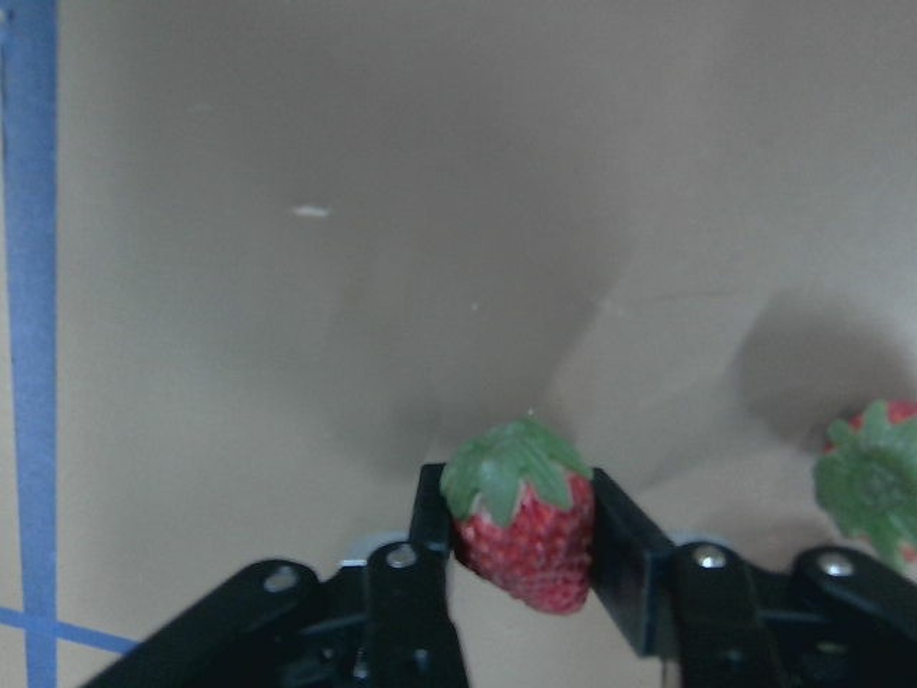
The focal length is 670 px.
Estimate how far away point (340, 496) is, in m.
0.162
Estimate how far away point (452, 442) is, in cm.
15.0
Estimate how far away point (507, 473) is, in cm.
12.8
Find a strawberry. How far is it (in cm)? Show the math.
Pixel: (513, 486)
Edges: (517, 422), (517, 596)
Span in the image = 596 - 422 = 174 px
Actual span ≈ 3.5 cm
Depth = focal length * actual span / span in the image = 670 * 3.5 / 174 = 13.5 cm
